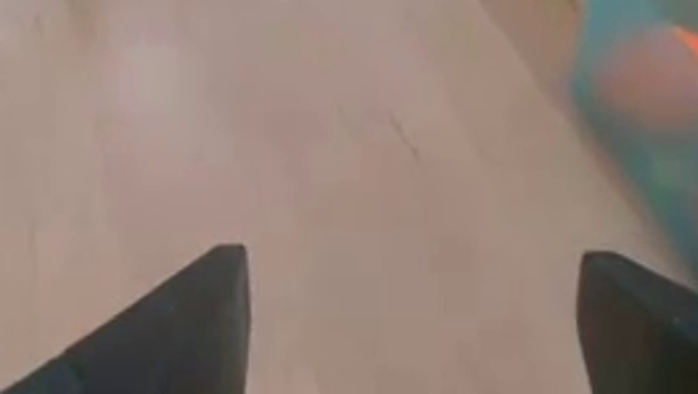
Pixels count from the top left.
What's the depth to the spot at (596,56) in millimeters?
351 millimetres

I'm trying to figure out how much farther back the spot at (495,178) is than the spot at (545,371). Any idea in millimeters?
54 millimetres

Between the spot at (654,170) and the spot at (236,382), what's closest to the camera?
the spot at (236,382)

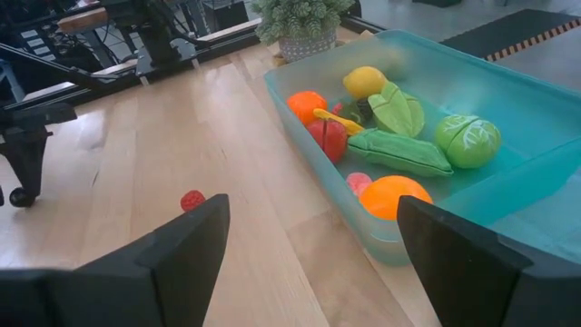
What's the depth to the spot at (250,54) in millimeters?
613 millimetres

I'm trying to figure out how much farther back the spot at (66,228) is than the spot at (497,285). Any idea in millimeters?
256 millimetres

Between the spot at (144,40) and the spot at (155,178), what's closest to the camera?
the spot at (155,178)

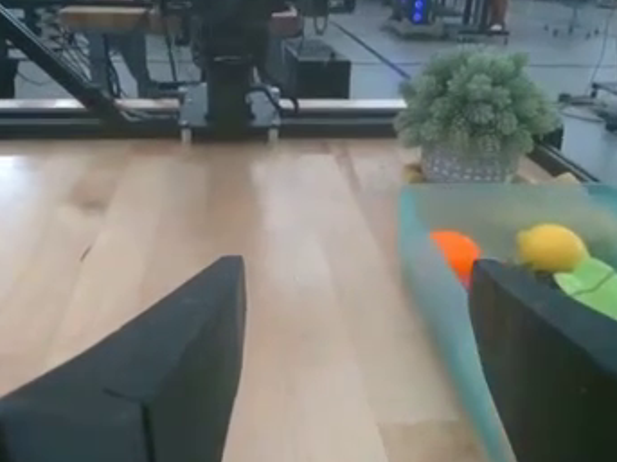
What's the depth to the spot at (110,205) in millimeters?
553 millimetres

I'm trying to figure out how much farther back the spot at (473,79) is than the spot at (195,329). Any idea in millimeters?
437 millimetres

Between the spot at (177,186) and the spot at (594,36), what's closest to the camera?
the spot at (177,186)

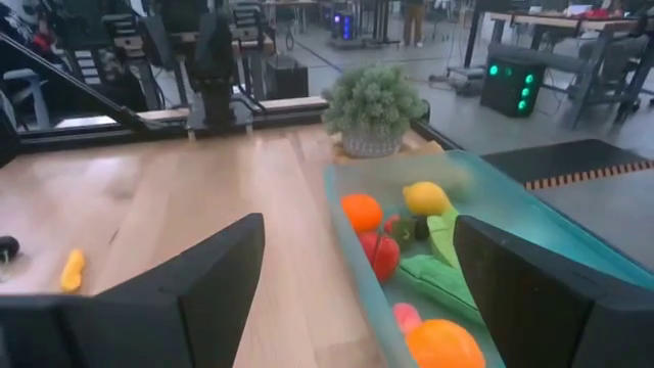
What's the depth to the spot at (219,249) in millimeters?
79 millimetres

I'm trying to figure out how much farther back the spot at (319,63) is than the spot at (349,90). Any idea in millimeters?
4161 millimetres

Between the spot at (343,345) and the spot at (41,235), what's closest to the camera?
the spot at (343,345)

